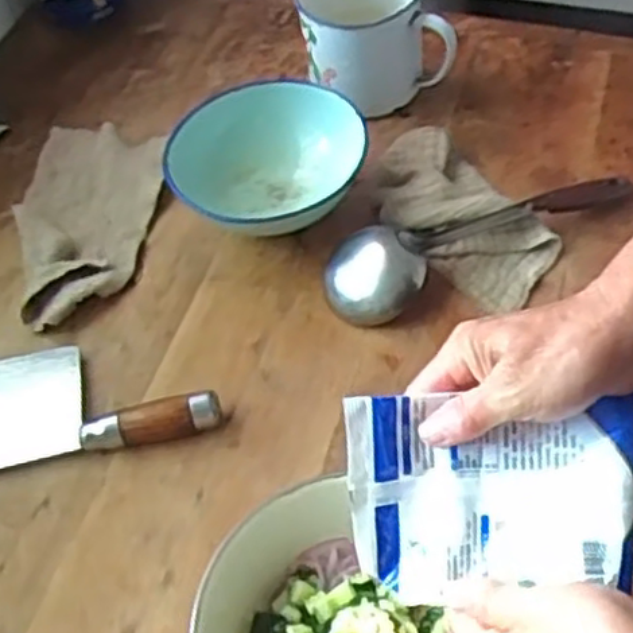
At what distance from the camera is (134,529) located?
0.66m

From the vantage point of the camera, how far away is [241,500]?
67.1 cm

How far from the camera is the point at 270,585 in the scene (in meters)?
0.58

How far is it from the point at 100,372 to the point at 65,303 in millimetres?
71

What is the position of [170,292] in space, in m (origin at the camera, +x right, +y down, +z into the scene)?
(-0.132, -0.022, 0.800)

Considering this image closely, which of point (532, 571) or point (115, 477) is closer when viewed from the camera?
point (532, 571)

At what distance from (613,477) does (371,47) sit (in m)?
0.52

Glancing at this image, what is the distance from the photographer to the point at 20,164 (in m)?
0.96

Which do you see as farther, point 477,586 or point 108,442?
point 108,442

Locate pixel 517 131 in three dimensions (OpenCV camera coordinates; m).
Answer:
(0.207, -0.190, 0.889)

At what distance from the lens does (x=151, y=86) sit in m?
1.00

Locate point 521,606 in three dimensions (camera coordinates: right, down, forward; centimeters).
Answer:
(10.4, 14.6, 44.1)

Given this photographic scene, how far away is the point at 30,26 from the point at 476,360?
0.81 m

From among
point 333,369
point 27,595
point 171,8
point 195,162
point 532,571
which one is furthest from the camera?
point 171,8

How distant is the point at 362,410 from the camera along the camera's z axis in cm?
48.3

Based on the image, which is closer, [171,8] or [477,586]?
[477,586]

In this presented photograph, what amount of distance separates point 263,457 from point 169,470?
0.241ft

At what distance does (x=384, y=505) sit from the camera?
0.50 m

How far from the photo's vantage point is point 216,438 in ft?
2.29

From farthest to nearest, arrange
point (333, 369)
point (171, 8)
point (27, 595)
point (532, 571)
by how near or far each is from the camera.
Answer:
point (171, 8) → point (333, 369) → point (27, 595) → point (532, 571)

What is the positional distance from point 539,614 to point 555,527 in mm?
59

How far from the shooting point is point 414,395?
48.3cm

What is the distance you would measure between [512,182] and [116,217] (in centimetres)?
38.5
